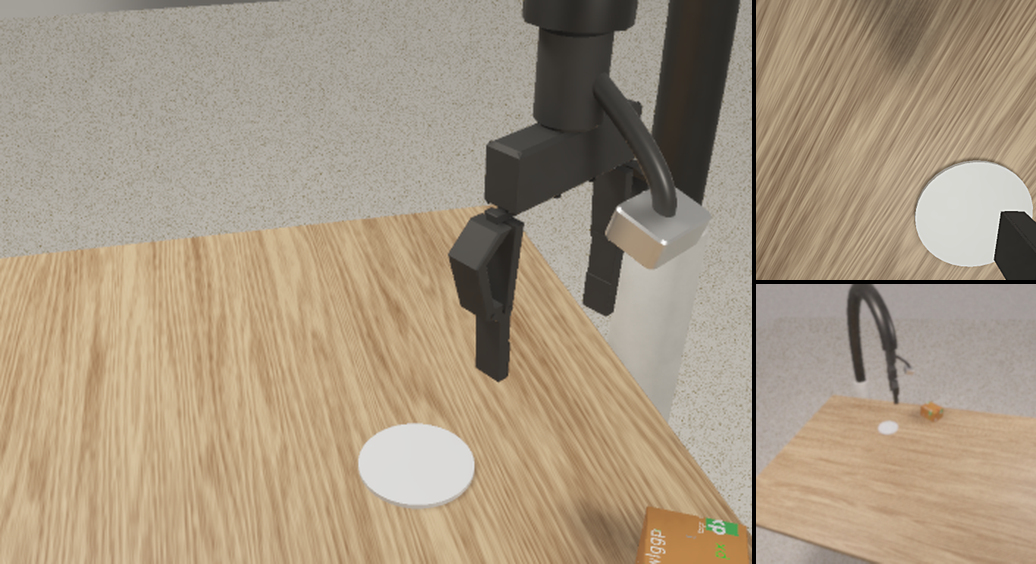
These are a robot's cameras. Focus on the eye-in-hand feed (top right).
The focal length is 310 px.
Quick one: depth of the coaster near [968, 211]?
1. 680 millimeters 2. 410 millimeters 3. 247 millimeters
3
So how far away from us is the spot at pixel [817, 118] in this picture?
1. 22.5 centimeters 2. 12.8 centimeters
1
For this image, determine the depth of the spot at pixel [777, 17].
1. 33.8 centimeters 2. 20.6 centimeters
2
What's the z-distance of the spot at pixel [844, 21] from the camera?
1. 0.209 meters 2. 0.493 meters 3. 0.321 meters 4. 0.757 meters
1
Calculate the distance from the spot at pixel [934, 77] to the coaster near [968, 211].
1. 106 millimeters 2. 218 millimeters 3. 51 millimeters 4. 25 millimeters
1
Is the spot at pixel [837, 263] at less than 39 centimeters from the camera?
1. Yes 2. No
1
